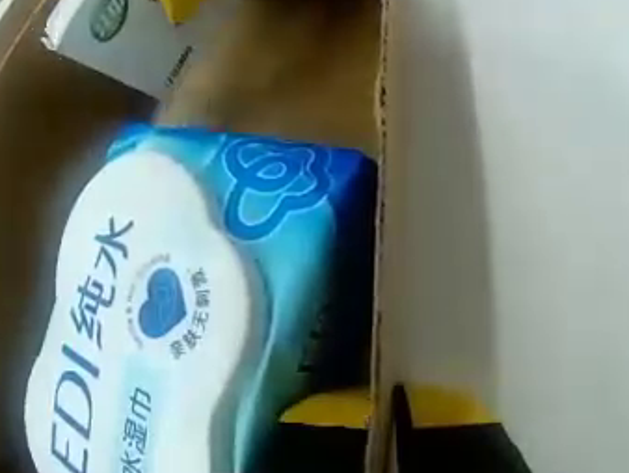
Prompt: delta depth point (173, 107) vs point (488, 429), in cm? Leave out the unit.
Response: 11.8

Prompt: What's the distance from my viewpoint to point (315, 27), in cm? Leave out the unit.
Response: 18.3

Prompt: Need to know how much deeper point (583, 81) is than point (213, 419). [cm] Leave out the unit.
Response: 6.1

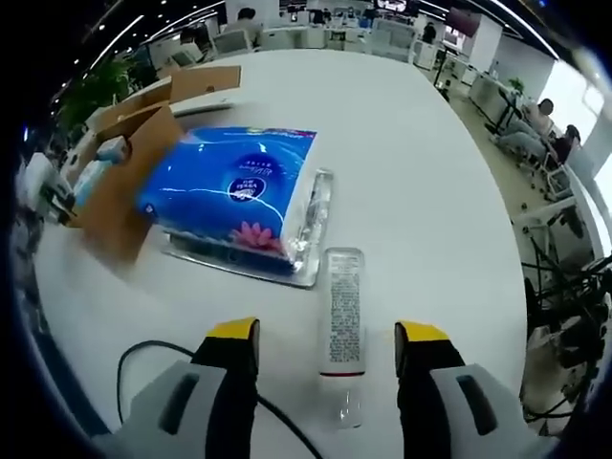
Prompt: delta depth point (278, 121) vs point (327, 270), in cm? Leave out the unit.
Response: 13.1

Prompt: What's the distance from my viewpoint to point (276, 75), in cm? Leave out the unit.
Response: 36.9

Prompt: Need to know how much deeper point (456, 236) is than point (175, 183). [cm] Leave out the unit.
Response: 6.0

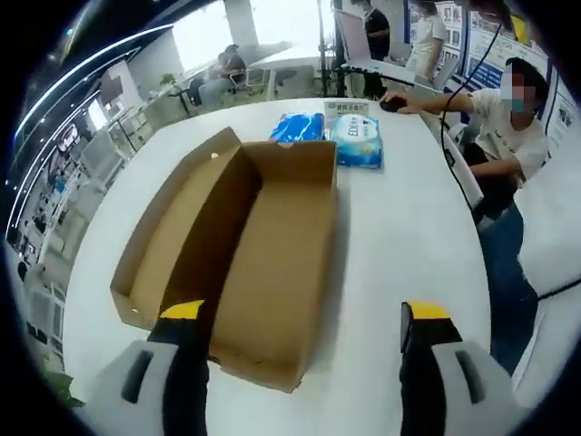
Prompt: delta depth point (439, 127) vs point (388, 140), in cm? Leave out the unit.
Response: 8.4

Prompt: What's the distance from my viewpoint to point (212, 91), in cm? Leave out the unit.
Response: 232.6

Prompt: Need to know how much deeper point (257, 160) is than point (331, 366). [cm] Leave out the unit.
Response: 13.0

